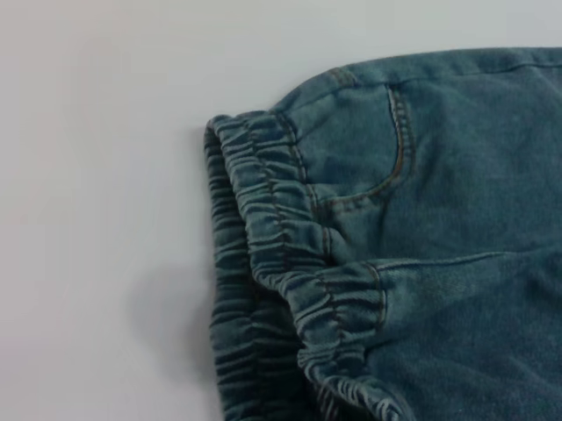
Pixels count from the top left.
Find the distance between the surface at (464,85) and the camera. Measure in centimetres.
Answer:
Approximately 35.5 centimetres.
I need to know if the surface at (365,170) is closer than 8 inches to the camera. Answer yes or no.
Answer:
No.
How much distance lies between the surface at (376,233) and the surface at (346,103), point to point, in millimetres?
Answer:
Roughly 88 millimetres in a straight line.
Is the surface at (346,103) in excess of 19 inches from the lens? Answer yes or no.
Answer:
No.
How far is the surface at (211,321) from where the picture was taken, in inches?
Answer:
Around 9.9 inches.
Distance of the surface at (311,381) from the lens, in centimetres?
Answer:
Maybe 23.3 centimetres.
